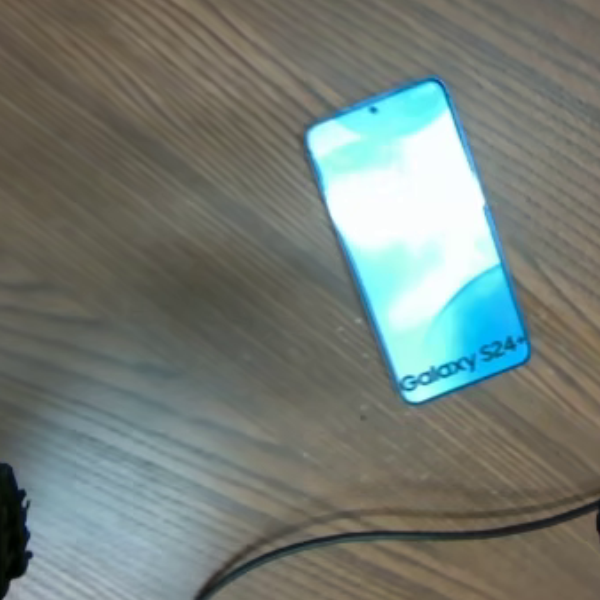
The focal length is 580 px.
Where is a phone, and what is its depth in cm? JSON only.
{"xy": [387, 150], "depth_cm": 28.5}
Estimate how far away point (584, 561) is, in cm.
34.0
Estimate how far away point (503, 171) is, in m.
0.299
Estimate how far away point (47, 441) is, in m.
0.310
